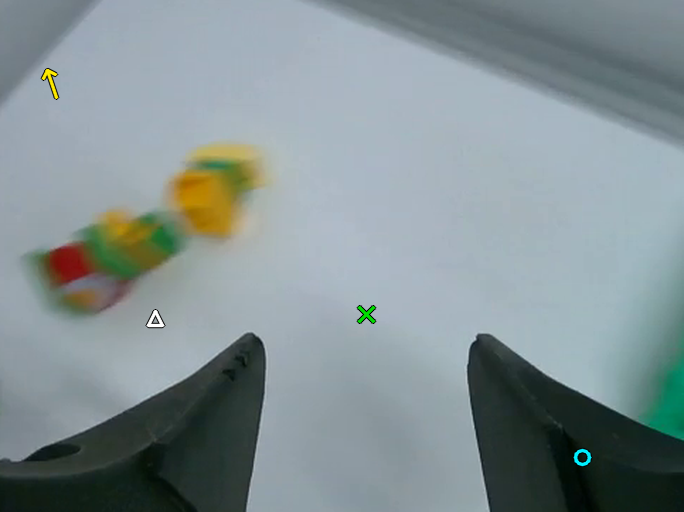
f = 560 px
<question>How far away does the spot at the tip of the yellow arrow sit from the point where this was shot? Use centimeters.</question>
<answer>roughly 65.5 centimeters</answer>
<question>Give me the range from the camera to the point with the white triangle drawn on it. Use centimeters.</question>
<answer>roughly 48.6 centimeters</answer>
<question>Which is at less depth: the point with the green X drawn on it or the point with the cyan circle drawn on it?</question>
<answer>the point with the cyan circle drawn on it</answer>
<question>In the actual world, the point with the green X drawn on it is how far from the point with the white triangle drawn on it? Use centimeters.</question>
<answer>roughly 18.7 centimeters</answer>
